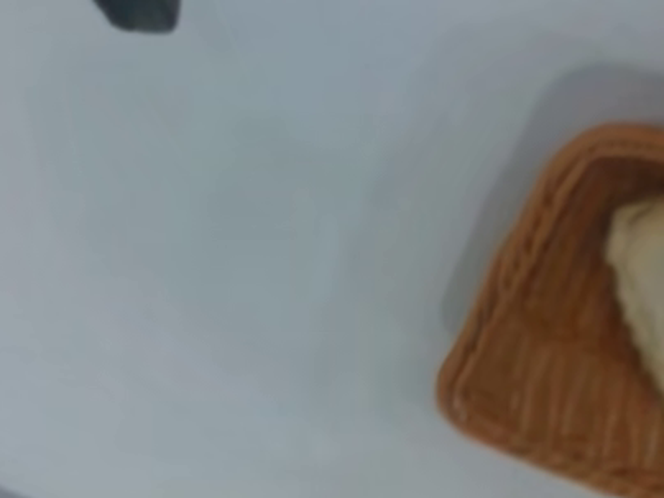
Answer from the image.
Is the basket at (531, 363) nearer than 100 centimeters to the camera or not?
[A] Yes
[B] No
[A]
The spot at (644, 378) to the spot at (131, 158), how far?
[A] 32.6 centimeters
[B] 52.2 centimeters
[A]
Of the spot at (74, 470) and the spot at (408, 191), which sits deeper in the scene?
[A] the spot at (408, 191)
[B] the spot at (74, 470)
[B]
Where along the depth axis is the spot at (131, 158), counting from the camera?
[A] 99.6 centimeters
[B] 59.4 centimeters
[B]
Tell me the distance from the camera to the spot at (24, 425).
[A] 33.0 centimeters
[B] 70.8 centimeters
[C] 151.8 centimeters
[B]
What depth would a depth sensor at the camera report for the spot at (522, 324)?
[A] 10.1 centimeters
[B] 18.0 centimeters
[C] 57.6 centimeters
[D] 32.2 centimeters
[C]
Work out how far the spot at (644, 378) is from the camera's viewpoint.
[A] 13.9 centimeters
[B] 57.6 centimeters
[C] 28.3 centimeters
[B]
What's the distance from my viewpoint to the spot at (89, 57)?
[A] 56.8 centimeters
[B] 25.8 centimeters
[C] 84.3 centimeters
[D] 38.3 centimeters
[A]
